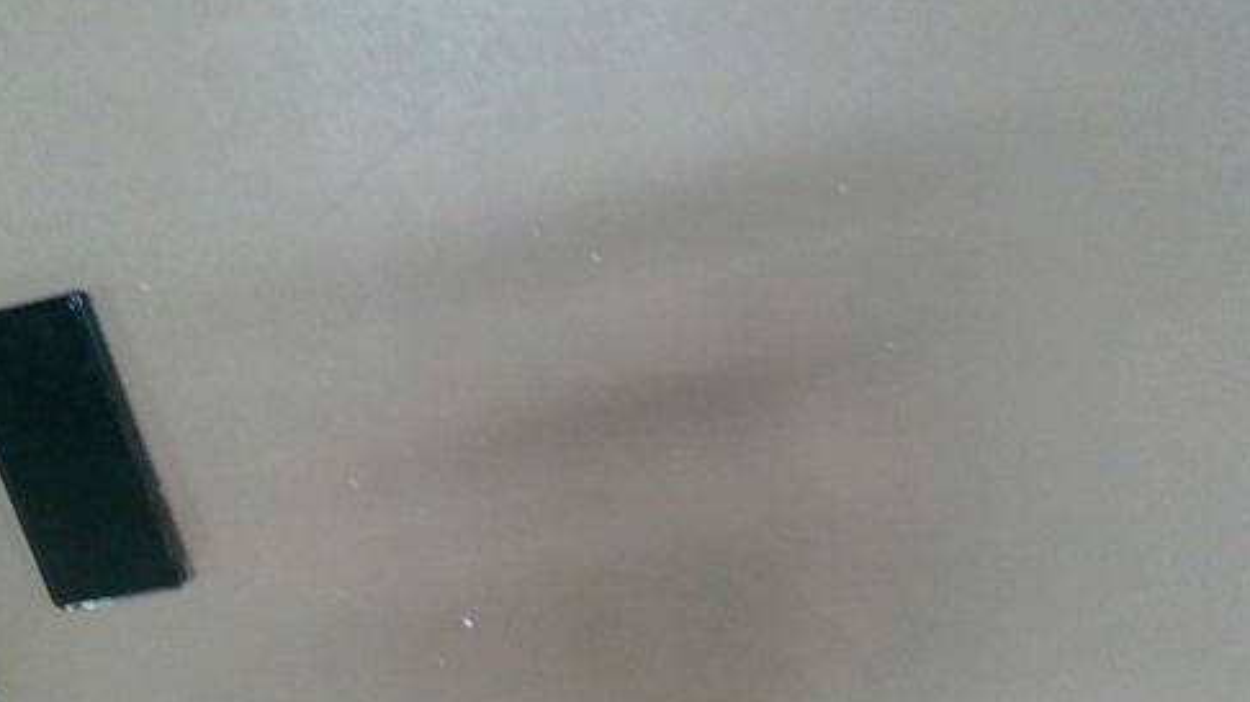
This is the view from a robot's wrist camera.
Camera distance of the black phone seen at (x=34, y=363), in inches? 19.0 inches
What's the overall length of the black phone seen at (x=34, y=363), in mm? 157 millimeters
